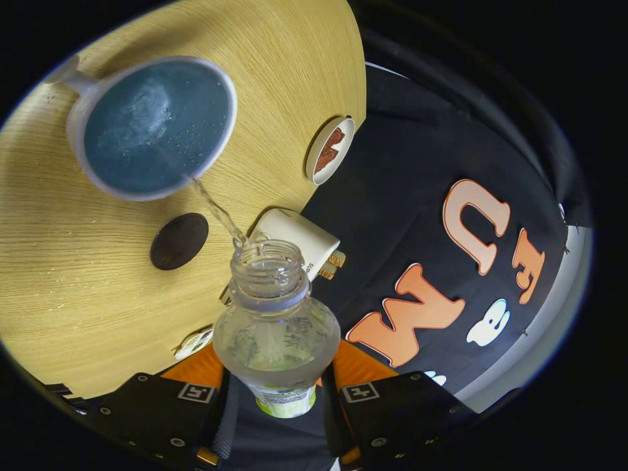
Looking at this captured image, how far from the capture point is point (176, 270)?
29.4 cm

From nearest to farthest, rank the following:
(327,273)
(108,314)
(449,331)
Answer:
(108,314) → (327,273) → (449,331)

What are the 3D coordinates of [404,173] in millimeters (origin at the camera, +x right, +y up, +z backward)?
(314, 240, -659)

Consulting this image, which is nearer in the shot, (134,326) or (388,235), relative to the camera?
(134,326)

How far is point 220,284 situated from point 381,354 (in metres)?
0.602

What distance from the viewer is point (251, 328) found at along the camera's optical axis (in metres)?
0.083

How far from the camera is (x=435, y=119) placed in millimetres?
634

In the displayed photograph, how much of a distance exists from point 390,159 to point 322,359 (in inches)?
29.08

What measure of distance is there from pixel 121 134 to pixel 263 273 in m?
0.150

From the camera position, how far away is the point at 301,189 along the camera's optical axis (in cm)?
58.4

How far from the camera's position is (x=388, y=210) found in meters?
0.656

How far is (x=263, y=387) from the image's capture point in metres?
0.081

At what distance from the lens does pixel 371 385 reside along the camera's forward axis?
6.8 cm

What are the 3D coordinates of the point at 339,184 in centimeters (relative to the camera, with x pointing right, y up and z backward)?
(8.8, 18.9, -68.3)

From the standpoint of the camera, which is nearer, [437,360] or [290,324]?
[290,324]

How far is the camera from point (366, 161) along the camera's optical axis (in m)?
0.679

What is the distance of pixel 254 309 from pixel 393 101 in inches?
37.16

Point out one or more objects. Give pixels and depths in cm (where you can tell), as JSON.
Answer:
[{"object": "cup", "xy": [152, 127], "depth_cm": 10.1}, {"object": "clear plastic bottle", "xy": [275, 327]}, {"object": "small round dish", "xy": [329, 150], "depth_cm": 49.2}, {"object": "wooden table", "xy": [53, 275]}, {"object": "dark round coaster", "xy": [178, 241], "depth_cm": 25.4}]
